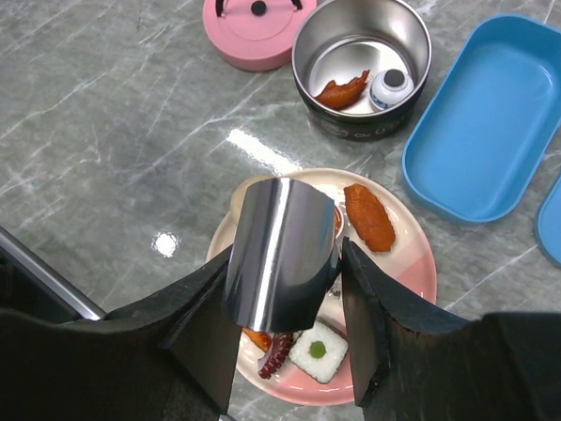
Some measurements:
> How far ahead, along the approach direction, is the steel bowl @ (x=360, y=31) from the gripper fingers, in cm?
27.9 centimeters.
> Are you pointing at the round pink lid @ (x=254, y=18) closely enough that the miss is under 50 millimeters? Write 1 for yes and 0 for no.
0
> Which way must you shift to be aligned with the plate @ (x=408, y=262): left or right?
Right.
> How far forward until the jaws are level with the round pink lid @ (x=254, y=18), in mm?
313 millimeters.
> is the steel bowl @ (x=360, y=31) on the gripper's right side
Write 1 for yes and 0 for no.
1
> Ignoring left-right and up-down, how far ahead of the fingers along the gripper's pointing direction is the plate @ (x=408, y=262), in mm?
90 millimeters.
